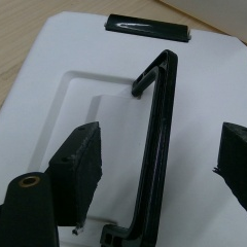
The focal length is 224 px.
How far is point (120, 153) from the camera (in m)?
0.145
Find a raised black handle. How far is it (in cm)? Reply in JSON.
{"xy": [159, 128], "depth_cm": 10.2}
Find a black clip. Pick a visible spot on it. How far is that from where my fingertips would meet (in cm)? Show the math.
Where the fingertips would meet: pixel (160, 138), depth ≈ 11.4 cm
Black clip: pixel (147, 27), depth ≈ 18.2 cm
Forward = object depth - fingertip depth = 18.2 - 11.4 = 6.8 cm
Right of the fingertips ≈ -0.4 cm
Down from the fingertips ≈ -8.6 cm
Distance = √(forward² + right² + down²) = √(6.8² + (-0.4)² + (-8.6)²) = 11.0 cm
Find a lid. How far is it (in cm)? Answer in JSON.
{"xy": [216, 93], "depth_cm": 16.6}
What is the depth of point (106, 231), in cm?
11.6
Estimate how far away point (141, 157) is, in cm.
14.4
